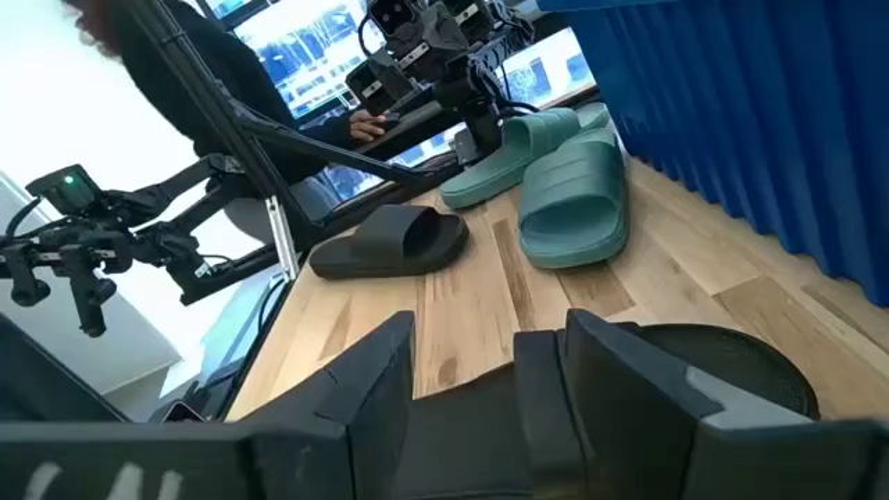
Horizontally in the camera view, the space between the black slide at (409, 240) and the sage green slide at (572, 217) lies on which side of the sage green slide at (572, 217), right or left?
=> left
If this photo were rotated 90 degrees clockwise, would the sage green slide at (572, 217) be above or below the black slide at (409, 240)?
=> below
